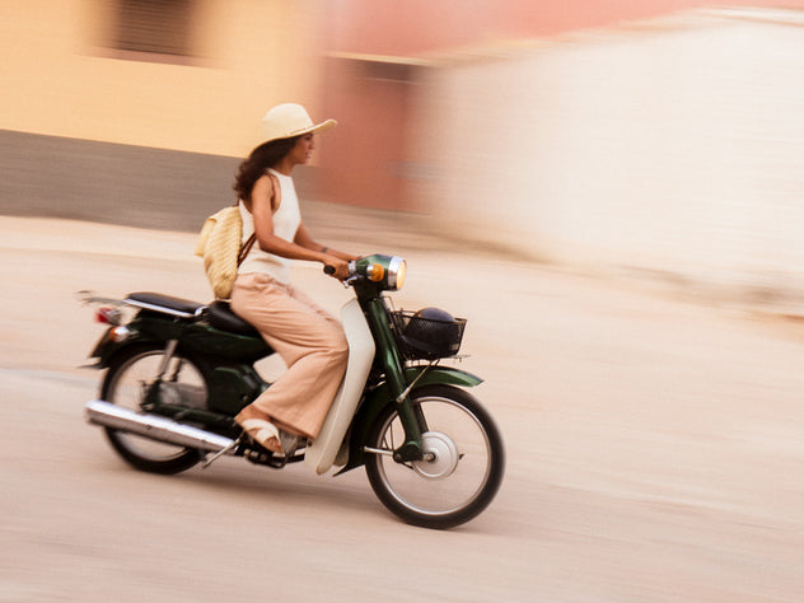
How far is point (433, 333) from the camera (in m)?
6.398
